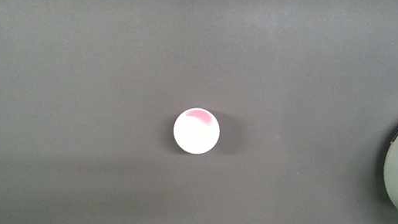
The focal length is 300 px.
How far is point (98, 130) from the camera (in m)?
0.576
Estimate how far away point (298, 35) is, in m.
0.528
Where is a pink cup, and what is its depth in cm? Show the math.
Pixel: (197, 130)
Opposite edges: (173, 131), (219, 131)
Apparent span = 219 - 173 = 46 px
Real span ≈ 8.1 cm
Distance from the camera = focal length * real span / apparent span = 300 * 8.1 / 46 = 52.8 cm
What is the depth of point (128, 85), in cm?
55.3
